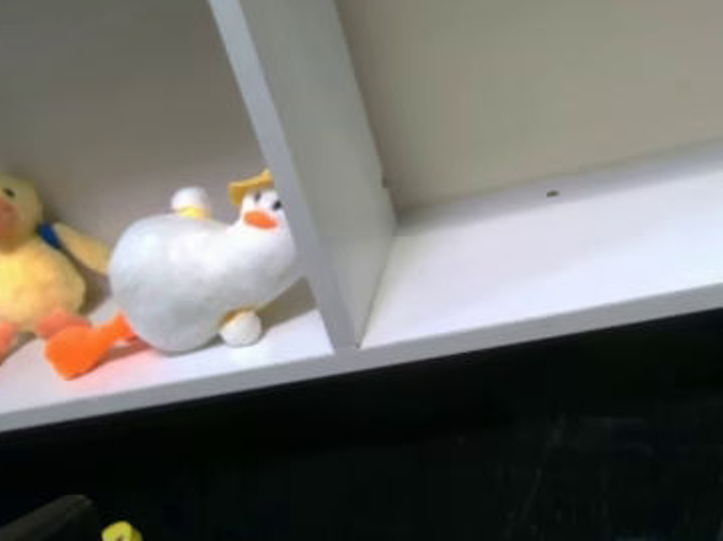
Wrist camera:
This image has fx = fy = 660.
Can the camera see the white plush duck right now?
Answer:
yes
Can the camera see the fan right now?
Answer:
no
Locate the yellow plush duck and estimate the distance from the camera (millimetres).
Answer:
column 1, row 267, 430 millimetres
